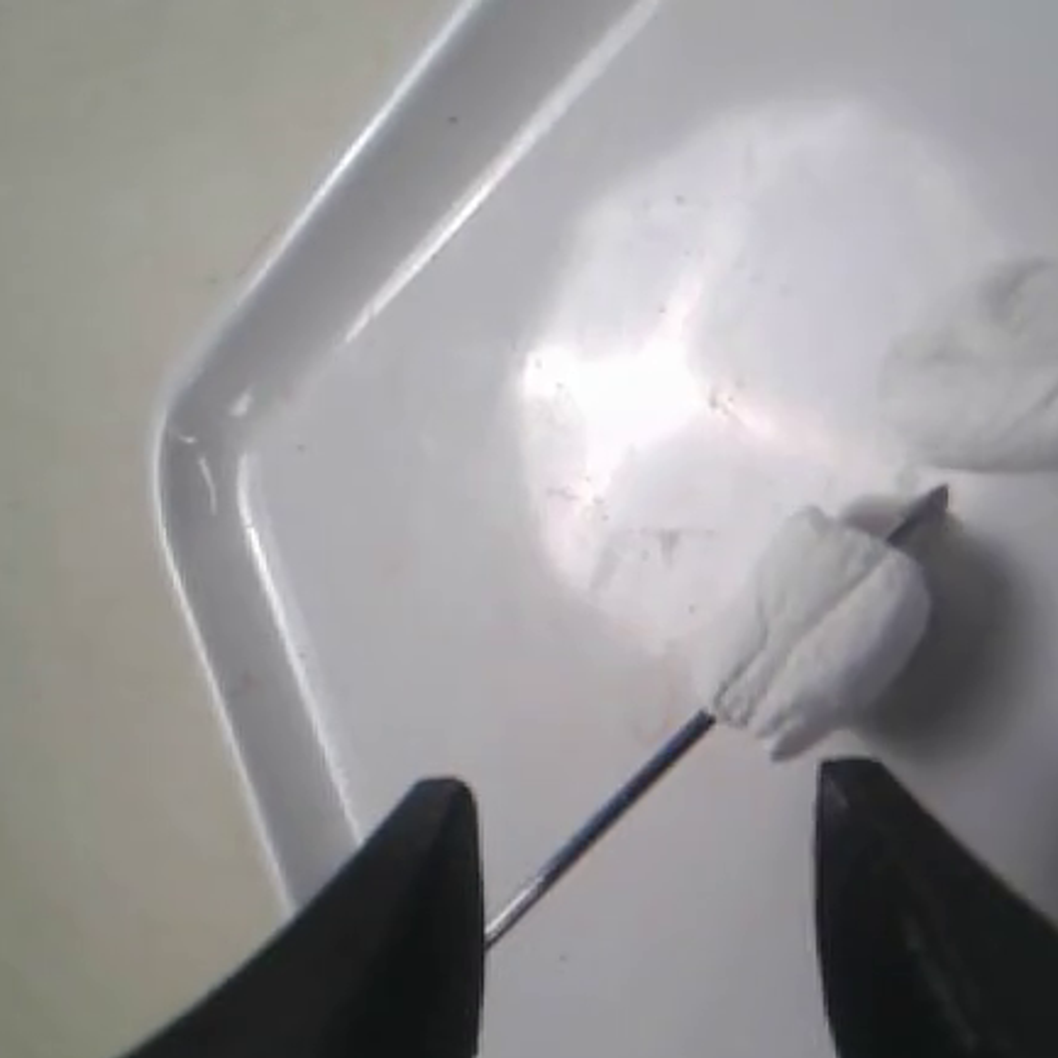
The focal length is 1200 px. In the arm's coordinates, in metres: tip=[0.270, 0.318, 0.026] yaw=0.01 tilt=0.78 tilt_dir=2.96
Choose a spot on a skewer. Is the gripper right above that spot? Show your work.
Skewer: pixel (631, 795)
Going straight down, the gripper lands at: (858, 769)
Offset right in the picture ≈ -0.036 m
Offset up in the picture ≈ -0.016 m
Picture right, in the arm's axes = (cos(yaw), sin(yaw)) = (cos(0.01), sin(0.01)) = (1.000, 0.010)
Picture up, in the arm's axes = (-sin(yaw), cos(yaw)) = (-0.010, 1.000)
Move = offset right * picture right + offset up * picture up = -0.036 * (1.000, 0.010) + (-0.016) * (-0.010, 1.000) = (-0.036, -0.016) m
New position = tip + move = (0.270, 0.318) + (-0.036, -0.016) = (0.234, 0.302) m
Length of the move = sqrt((-0.036)^2 + (-0.016)^2) = 0.039 m
Lined up (within 0.02 m)? 0.039 >= 0.02, so no
